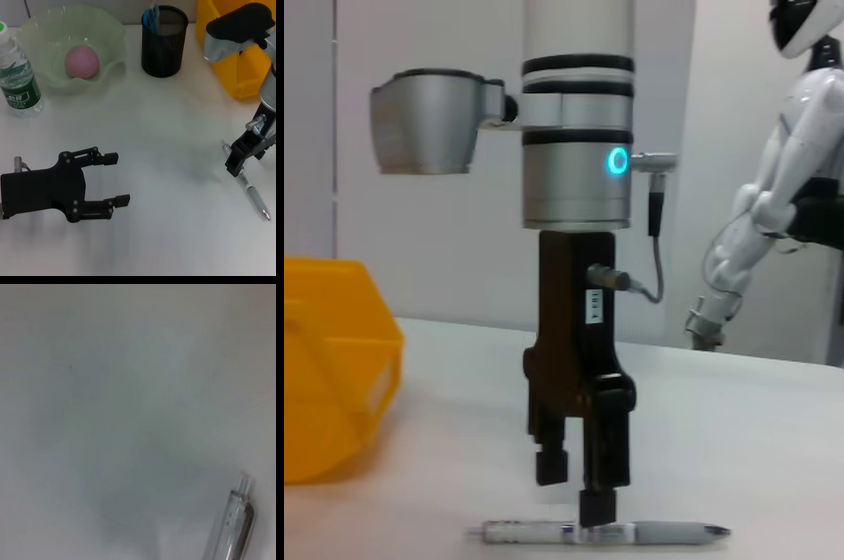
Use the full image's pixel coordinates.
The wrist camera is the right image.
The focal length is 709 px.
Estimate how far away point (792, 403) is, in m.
0.641
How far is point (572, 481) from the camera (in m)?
0.470
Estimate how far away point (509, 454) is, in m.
0.505
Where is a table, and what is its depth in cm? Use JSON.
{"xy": [770, 466], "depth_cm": 50.8}
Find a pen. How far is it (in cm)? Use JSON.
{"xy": [606, 533], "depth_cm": 39.2}
